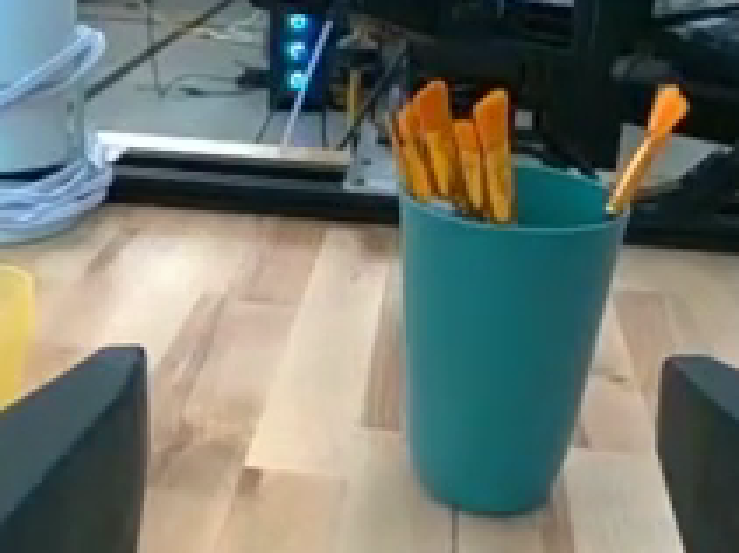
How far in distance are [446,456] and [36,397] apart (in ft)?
1.184

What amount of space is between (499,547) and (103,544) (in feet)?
1.087

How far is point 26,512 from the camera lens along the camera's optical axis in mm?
74

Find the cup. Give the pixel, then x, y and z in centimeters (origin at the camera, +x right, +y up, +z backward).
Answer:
(506, 348), at (4.9, -2.6, -42.1)

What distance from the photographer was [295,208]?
72.0cm

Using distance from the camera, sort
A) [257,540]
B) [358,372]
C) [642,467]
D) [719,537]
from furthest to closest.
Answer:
[358,372], [642,467], [257,540], [719,537]

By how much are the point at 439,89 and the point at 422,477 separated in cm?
15.7

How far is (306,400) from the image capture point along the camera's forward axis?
0.489 metres

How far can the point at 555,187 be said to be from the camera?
0.453 m

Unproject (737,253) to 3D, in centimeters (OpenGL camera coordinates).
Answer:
(22.8, 1.5, -72.2)

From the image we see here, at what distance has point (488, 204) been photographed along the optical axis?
1.380ft

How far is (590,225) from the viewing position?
1.319 feet

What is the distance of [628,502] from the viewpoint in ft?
1.432

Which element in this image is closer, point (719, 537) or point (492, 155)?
point (719, 537)

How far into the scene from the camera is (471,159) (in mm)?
416

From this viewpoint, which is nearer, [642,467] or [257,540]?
[257,540]

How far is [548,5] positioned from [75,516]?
1.506 ft

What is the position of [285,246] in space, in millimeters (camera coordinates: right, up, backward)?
(-48, 17, -639)
